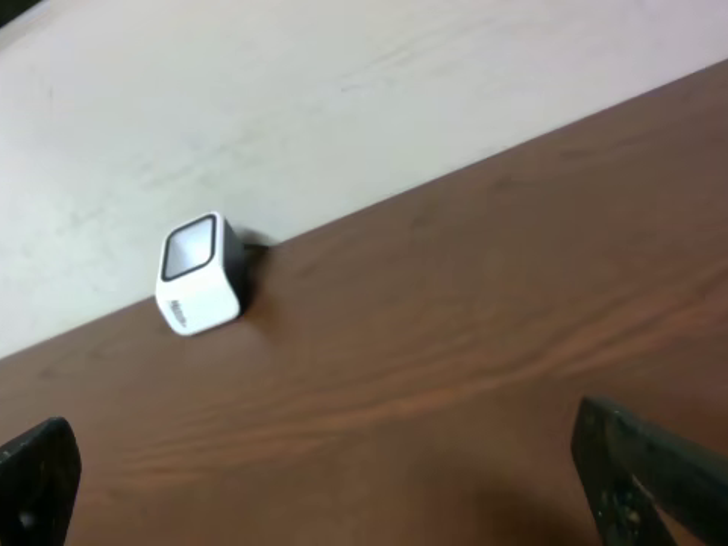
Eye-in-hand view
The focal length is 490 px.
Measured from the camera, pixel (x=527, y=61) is 53.0 cm away.
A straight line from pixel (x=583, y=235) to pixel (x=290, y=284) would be 28.6 cm long.
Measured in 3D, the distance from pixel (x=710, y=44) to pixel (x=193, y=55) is 53.1 cm.
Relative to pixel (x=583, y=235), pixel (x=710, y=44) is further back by 12.4 cm.
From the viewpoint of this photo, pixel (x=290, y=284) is 53.4 cm away.
